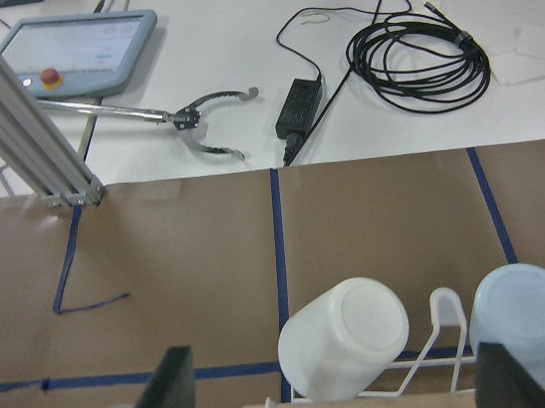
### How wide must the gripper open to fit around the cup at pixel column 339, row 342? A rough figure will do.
0.06 meters.

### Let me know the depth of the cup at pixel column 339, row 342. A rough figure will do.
0.28 meters.

